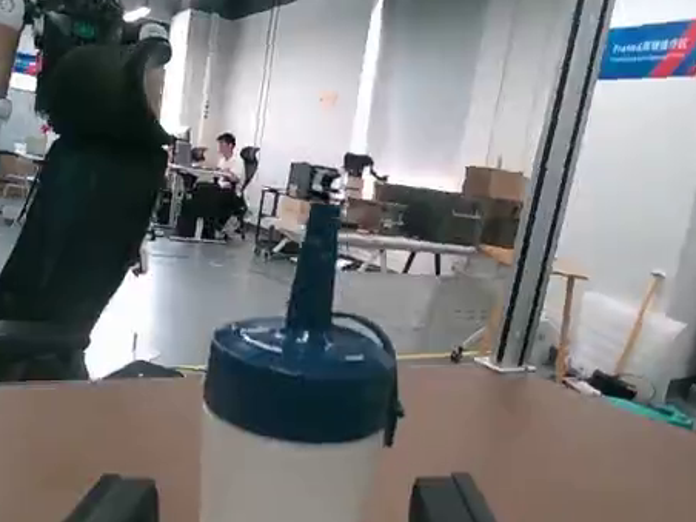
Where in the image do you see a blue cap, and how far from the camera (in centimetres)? 299,376, 15 cm
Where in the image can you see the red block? This photo doesn't show any red block.
